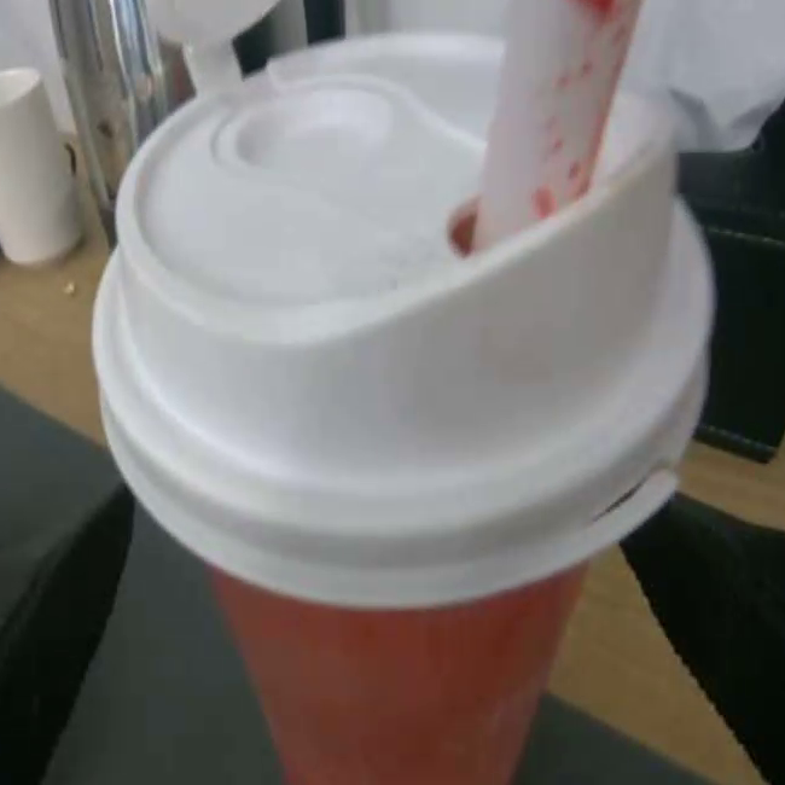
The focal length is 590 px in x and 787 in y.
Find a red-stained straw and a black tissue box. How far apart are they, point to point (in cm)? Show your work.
Red-stained straw: pixel (542, 112), depth ≈ 5.4 cm
Black tissue box: pixel (767, 291), depth ≈ 25.3 cm
Difference across the image ≈ 17.6 cm
Depth difference = 25.3 − 5.4 = 19.9 cm
Distance = √(difference across the image² + depth difference²) = √(17.6² + 19.9²) = 26.6 cm
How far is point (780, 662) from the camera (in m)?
0.081
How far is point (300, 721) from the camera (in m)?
0.105
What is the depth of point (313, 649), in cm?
8.4
